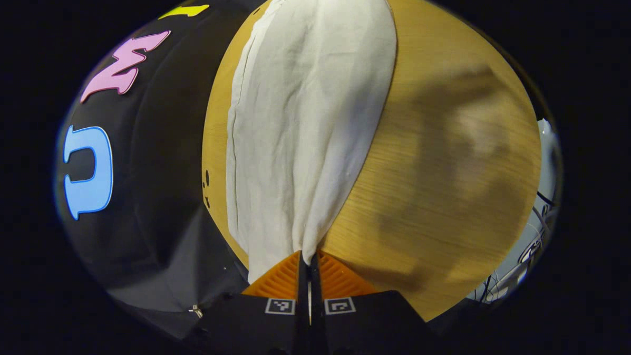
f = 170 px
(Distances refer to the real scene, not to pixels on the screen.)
The segment joining the point at (x=378, y=299) and the point at (x=205, y=195) has a length of 59 cm.
The round wooden table at (x=445, y=171) lies at roughly 7 cm from the camera.
The distance between the camera and the point at (x=205, y=195) comes out to 49 cm.
The point at (x=309, y=183) is at a depth of 13 cm.
The point at (x=353, y=300) and the round wooden table at (x=445, y=171) are 9 cm apart.
The range from the camera to the point at (x=368, y=74) is 9 cm.
Comparing the point at (x=353, y=300) with the point at (x=171, y=165), the nearer to the camera is the point at (x=353, y=300).
Measured in 3D, the distance from the point at (x=361, y=250) to the point at (x=171, y=165) is 59 cm.
